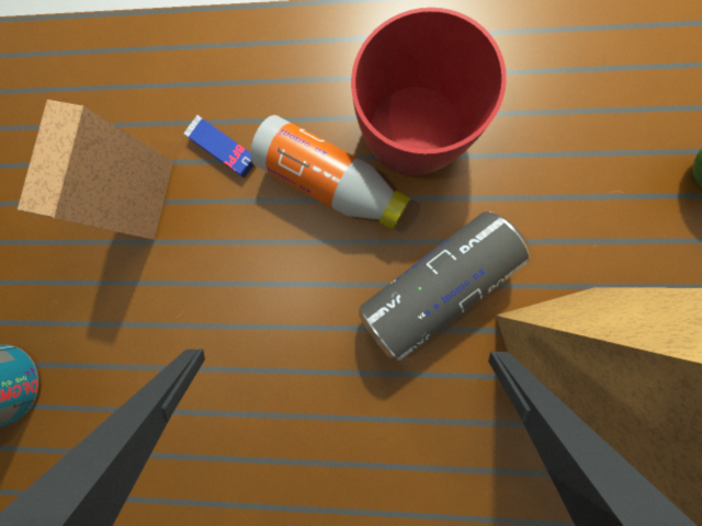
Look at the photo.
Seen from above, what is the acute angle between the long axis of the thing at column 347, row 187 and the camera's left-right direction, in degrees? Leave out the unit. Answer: 30
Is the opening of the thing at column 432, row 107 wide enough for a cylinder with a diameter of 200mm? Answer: no
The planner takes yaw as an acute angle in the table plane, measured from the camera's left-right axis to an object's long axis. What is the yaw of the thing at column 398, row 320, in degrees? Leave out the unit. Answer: 37
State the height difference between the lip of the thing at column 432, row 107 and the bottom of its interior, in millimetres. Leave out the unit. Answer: 72
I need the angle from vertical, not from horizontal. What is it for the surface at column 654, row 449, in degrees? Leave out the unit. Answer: 0
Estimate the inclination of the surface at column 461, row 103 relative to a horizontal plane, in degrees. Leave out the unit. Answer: 76
